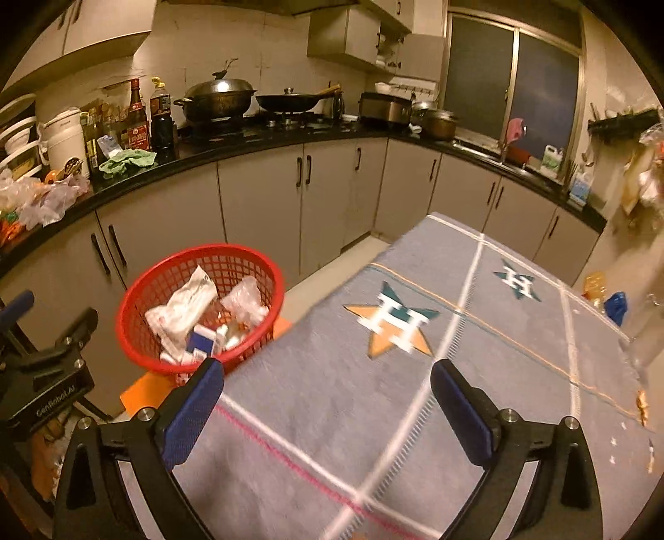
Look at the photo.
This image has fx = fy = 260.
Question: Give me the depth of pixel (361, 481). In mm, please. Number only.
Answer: 141

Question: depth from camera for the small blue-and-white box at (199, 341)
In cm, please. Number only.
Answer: 28.1

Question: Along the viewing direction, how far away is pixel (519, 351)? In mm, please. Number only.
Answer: 237

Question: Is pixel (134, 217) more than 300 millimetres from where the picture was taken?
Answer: Yes

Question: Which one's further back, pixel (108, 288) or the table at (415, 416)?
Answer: pixel (108, 288)

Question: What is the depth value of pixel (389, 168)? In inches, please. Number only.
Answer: 57.5

